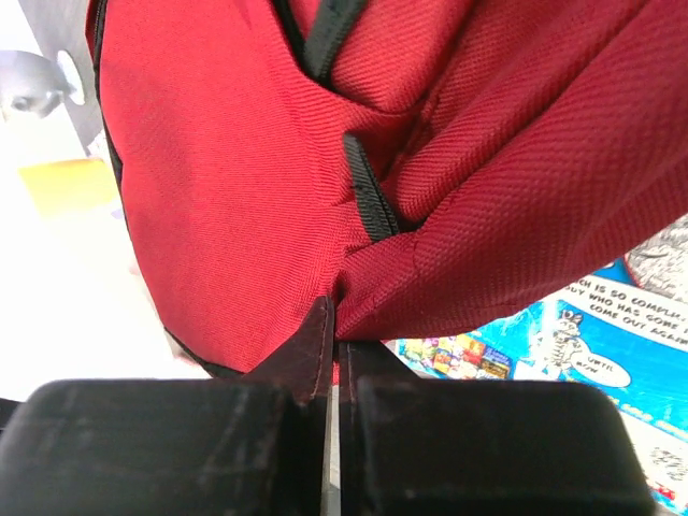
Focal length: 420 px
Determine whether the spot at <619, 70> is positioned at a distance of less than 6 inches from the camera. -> yes
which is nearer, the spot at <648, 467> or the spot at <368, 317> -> the spot at <368, 317>
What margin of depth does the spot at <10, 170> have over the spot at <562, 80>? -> 21.4 inches
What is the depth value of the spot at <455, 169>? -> 4.0 inches
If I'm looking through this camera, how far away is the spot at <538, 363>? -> 6.5 inches
